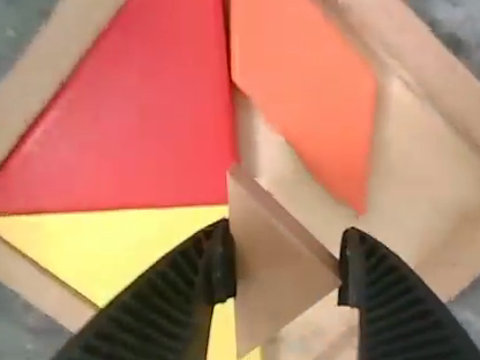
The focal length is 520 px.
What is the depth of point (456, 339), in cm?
9.1
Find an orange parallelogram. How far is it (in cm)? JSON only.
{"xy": [302, 73], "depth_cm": 13.5}
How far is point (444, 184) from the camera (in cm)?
14.6
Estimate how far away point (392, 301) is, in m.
0.100
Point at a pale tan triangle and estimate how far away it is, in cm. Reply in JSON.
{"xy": [262, 286], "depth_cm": 11.9}
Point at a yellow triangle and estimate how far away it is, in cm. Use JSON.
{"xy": [111, 245], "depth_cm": 14.6}
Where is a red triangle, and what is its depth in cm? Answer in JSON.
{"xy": [135, 114], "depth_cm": 13.5}
